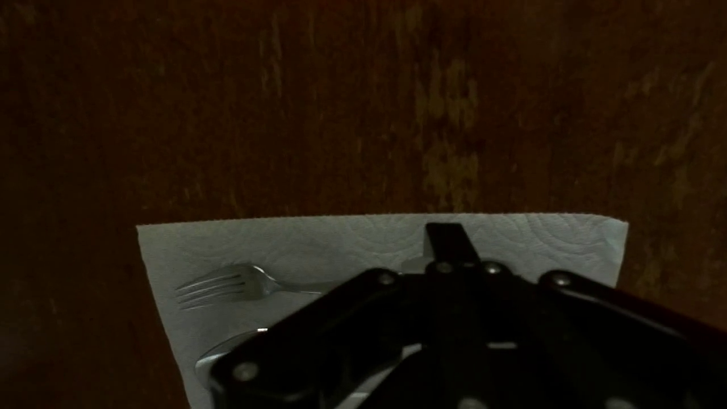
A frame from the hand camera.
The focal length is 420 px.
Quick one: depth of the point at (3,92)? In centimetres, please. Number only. 23.1
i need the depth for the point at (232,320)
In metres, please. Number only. 0.266
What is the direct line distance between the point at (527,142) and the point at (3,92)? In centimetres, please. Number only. 28.5
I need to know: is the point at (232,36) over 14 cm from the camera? yep
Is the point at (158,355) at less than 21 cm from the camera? nope
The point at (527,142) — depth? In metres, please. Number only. 0.213
